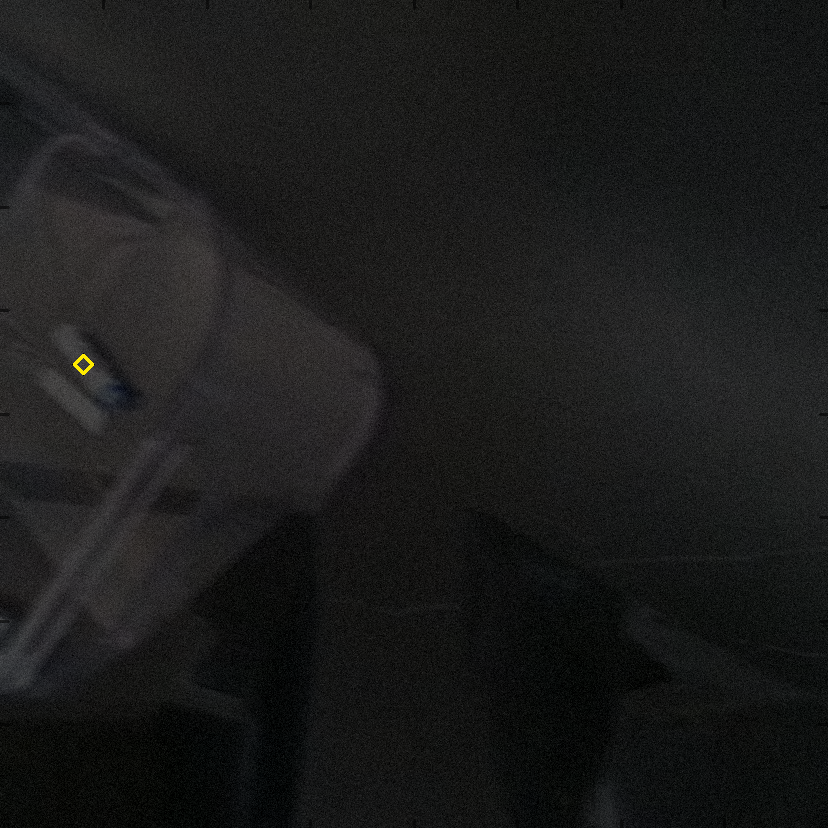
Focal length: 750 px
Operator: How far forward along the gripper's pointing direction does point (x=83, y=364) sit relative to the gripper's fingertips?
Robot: Close to 194 millimeters.
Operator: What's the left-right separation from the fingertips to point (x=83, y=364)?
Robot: 102 millimeters to the left, more or less.
